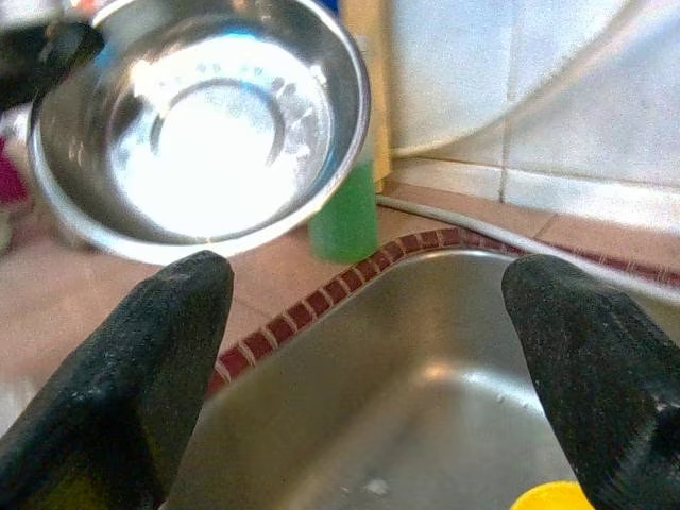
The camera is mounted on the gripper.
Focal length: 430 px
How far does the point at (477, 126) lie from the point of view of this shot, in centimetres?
Estimated at 41.1 centimetres.
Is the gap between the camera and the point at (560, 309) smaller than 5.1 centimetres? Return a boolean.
False
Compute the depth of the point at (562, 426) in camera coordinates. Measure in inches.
3.0 inches.
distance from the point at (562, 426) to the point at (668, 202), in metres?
Roughly 0.354 metres.
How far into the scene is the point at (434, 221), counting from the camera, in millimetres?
417 millimetres from the camera.
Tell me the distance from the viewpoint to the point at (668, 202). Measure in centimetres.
34.1 centimetres from the camera.
